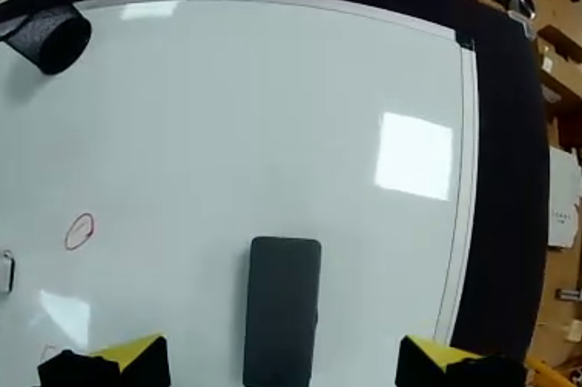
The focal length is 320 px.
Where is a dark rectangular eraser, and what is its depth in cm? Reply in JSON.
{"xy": [283, 274], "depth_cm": 21.8}
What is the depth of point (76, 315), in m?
0.260
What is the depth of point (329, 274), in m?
0.249
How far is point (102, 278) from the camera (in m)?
0.261
